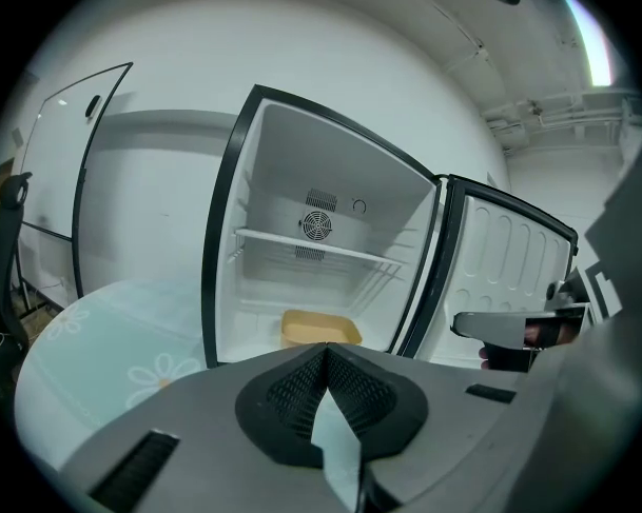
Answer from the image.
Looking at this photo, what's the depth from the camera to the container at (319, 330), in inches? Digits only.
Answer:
14.4
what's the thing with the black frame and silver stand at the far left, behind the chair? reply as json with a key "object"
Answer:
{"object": "whiteboard"}
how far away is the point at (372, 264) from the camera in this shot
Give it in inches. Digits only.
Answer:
17.9
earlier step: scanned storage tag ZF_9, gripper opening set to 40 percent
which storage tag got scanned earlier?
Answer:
ZF_9
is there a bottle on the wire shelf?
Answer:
no, the shelf is empty
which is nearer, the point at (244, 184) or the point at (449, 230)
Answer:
point at (244, 184)
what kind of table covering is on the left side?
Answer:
light blue with white flowers
